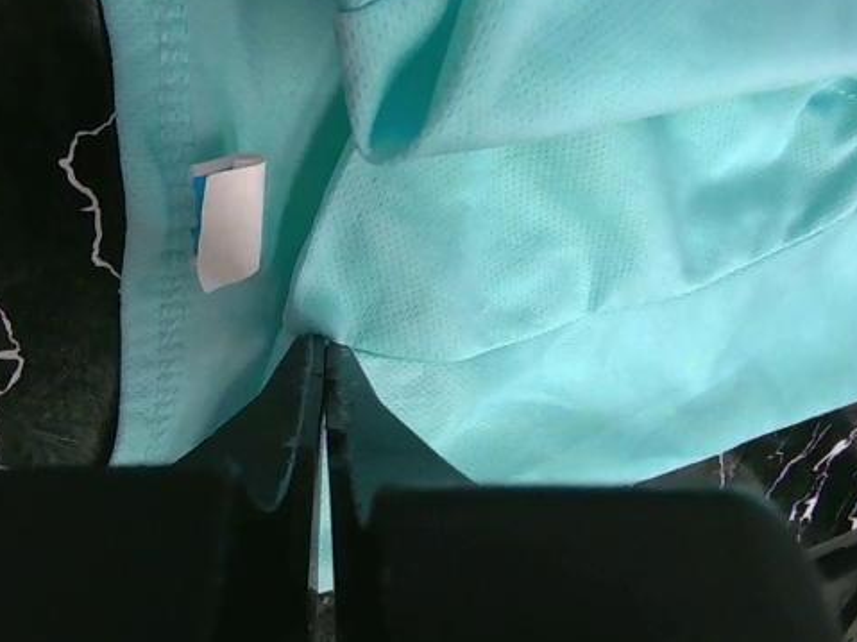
* **fingertip-to-cloth at (602, 235) distance (cm):** 7.8
